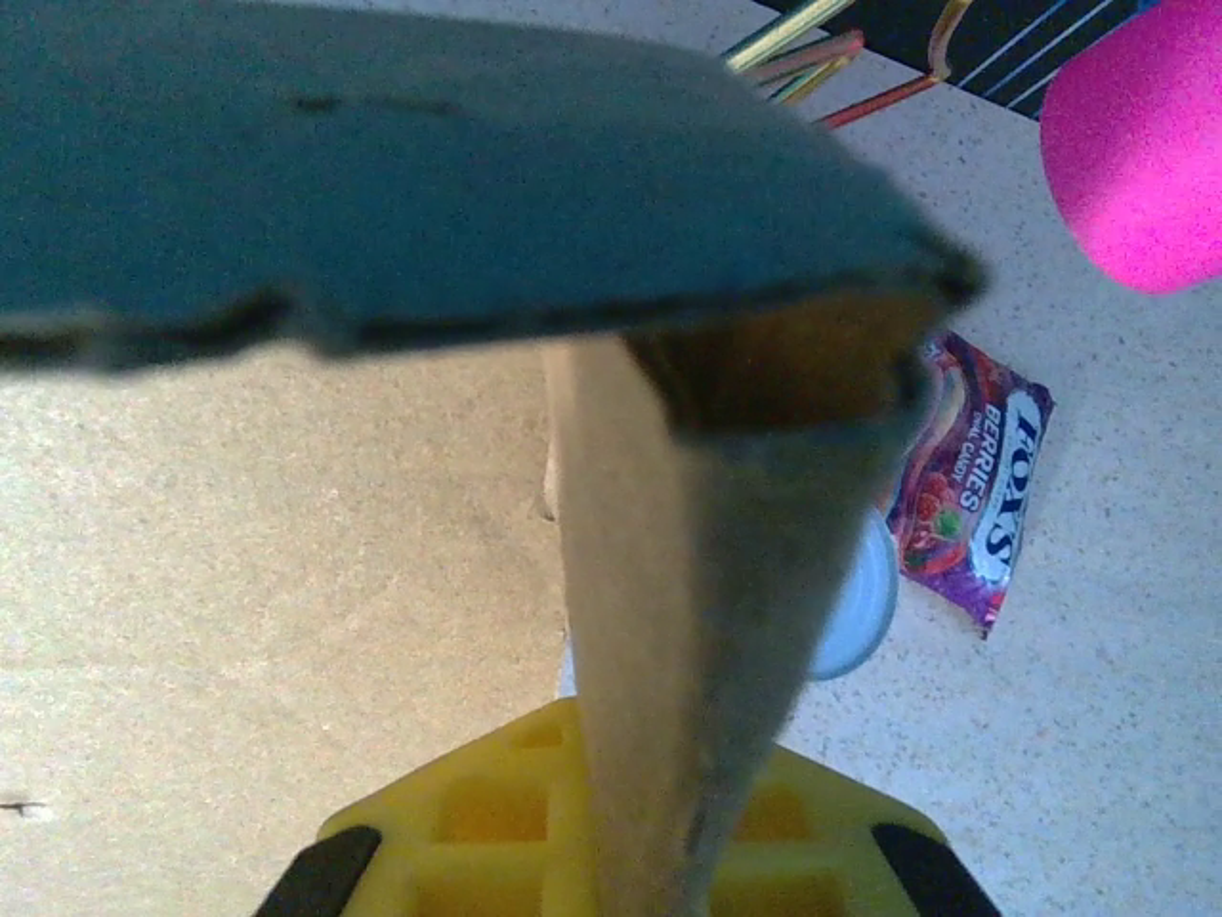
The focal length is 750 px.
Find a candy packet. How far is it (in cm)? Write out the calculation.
Pixel: (961, 495)
Endpoints: (937, 591), (994, 362)
Size in pixels = √((994 - 937)² + (591 - 362)²) = 236 px
Physical size ≈ 11.4 cm
Distance = focal length · physical size / size in pixels = 750 · 11.4 / 236 = 36.2 cm
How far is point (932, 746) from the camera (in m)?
0.352
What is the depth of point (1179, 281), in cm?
22.4
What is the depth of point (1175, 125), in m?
0.199
